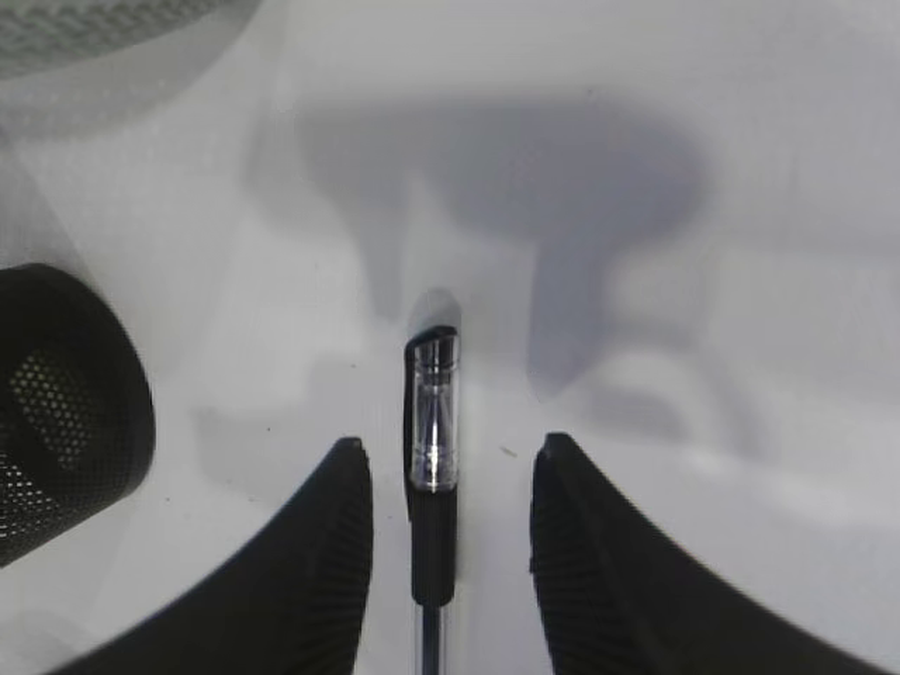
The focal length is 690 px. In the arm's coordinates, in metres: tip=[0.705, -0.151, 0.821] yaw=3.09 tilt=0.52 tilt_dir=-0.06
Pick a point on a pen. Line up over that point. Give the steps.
Pen: at (432, 352)
Going straight down, the gripper lands at: (511, 383)
Offset right in the picture: about -0.015 m
Offset up in the picture: about 0.007 m
Picture right, in the arm's axes = (cos(yaw), sin(yaw)) = (cos(3.09), sin(3.09)) = (-0.999, 0.052)
Picture up, in the arm's axes = (-sin(yaw), cos(yaw)) = (-0.052, -0.999)
Move = offset right * picture right + offset up * picture up = -0.015 * (-0.999, 0.052) + 0.007 * (-0.052, -0.999) = (0.015, -0.008) m
New position = tip + move = (0.705, -0.151) + (0.015, -0.008) = (0.720, -0.159) m
Distance to move = sqrt(0.015^2 + (-0.008)^2) = 0.017 m
Lined up before the move (within 0.02 m)? 0.017 < 0.02, so yes
